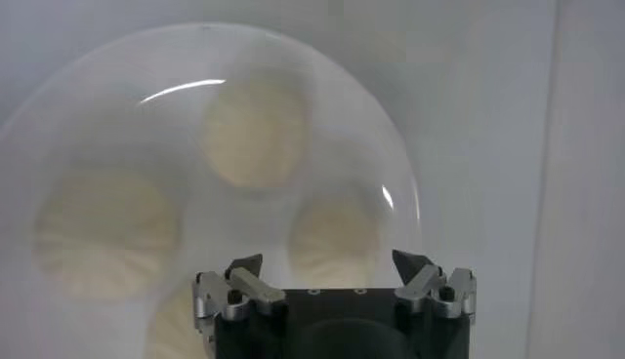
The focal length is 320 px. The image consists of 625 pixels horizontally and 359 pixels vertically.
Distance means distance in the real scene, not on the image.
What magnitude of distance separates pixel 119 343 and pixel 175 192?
0.108 m

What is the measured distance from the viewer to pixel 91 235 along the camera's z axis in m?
0.208

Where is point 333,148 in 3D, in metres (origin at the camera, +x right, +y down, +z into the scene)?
(0.014, -0.028, 0.265)

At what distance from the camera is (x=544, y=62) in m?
0.360

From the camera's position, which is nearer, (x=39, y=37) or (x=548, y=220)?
(x=39, y=37)

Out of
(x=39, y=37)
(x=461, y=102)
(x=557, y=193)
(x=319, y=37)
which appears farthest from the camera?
(x=557, y=193)

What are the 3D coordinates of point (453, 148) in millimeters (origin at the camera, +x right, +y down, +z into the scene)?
(136, -34, 320)

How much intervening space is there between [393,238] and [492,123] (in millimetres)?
172

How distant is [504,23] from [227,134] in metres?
0.312

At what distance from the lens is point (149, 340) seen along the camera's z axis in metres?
0.225

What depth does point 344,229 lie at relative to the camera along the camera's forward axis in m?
0.272

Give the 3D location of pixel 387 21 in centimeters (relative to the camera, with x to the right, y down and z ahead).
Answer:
(6.4, -14.5, 29.0)

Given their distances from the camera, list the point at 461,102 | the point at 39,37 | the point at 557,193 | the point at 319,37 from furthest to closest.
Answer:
the point at 557,193
the point at 461,102
the point at 319,37
the point at 39,37

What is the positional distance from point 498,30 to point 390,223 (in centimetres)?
24.0

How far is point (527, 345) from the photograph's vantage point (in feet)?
1.205

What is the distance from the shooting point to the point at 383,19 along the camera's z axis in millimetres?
289

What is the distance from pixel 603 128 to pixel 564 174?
0.058m

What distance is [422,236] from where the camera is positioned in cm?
30.9

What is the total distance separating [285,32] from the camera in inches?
10.14

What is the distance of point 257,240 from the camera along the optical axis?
25.0 centimetres

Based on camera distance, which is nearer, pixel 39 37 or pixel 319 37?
pixel 39 37

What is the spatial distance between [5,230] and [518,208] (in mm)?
434
